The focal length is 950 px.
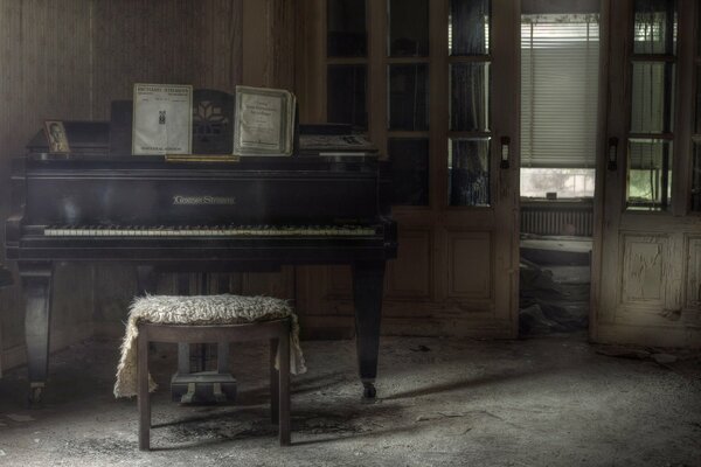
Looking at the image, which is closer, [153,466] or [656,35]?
[153,466]

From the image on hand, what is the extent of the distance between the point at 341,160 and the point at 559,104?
26.6ft

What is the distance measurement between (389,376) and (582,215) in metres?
6.96

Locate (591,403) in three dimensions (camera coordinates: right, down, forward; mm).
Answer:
(1045, 736, 4105)

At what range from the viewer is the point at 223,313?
10.9ft

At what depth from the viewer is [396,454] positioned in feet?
11.0

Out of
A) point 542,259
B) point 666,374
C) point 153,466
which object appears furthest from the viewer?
point 542,259

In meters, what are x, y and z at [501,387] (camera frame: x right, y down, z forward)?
(0.70, 0.71, 4.40)

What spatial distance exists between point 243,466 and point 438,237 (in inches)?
99.9

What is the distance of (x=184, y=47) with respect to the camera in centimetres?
532

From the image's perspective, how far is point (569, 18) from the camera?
11.6 m

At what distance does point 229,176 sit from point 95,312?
6.39 feet

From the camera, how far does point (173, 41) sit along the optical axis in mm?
5324

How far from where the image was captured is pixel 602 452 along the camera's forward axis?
341cm

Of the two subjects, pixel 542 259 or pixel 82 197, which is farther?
pixel 542 259

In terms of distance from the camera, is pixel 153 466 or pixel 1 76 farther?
pixel 1 76

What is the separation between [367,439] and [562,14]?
907cm

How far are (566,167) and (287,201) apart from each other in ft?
26.4

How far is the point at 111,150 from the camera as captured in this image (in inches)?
158

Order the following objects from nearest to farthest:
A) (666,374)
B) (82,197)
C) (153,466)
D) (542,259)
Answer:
(153,466), (82,197), (666,374), (542,259)

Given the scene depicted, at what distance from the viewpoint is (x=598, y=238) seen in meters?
5.27

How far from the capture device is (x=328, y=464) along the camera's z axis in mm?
3246

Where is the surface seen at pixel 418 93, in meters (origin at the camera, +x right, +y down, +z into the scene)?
(0.39, -0.80, 5.45)
